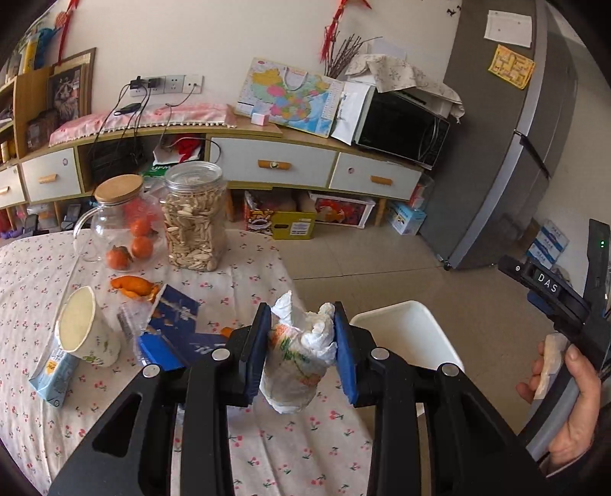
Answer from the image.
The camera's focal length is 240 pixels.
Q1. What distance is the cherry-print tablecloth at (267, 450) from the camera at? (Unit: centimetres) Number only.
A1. 18.3

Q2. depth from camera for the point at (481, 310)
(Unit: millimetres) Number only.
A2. 904

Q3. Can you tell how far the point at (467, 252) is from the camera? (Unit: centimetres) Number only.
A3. 95.9

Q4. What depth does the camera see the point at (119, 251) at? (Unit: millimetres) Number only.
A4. 292

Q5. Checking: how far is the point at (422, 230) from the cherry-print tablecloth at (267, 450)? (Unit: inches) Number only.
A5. 53.1

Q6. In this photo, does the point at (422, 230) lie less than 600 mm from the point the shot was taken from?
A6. no

